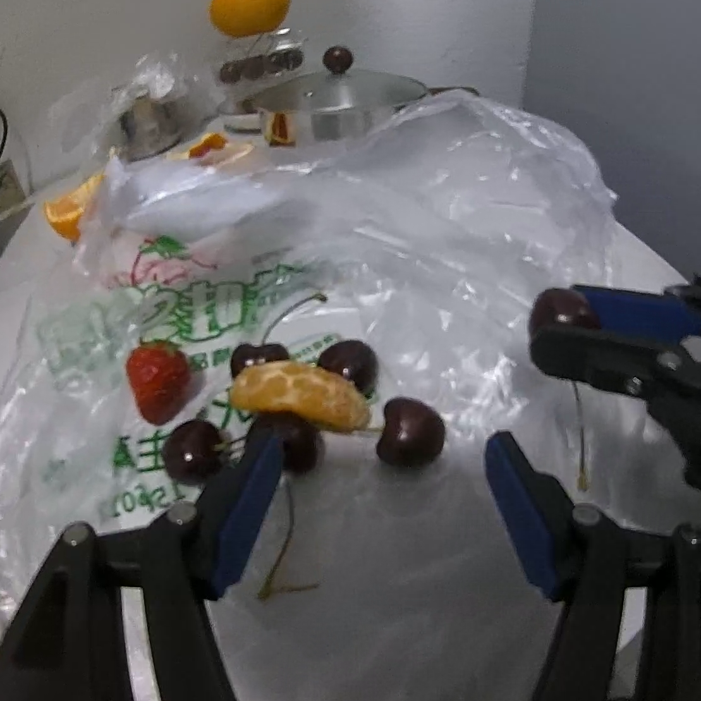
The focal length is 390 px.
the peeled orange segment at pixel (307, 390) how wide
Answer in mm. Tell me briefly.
Best guess: 19mm.
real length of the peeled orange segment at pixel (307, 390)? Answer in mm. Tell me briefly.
Estimated 54mm.
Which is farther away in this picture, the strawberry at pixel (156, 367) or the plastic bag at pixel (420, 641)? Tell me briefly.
The strawberry is more distant.
